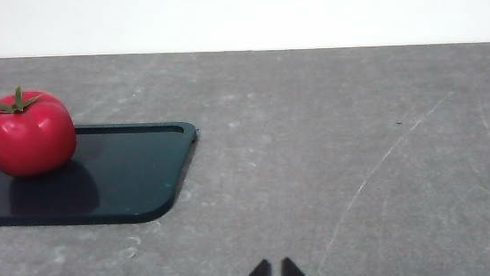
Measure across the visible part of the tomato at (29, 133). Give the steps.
Real span ≈ 7.7 cm
Edges: (29, 91), (29, 175)
Span in pixels = 175 − 91 = 84 px
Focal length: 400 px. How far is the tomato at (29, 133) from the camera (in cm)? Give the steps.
Depth = focal length × real span ÷ span in pixels = 400 × 7.7 ÷ 84 = 36.7 cm
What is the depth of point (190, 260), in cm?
28.4
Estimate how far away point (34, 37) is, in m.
0.670
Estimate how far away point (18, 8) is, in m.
0.644
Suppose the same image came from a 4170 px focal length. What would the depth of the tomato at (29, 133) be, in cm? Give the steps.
Depth = focal length × real span ÷ span in pixels = 4170 × 7.7 ÷ 84 = 382.2 cm
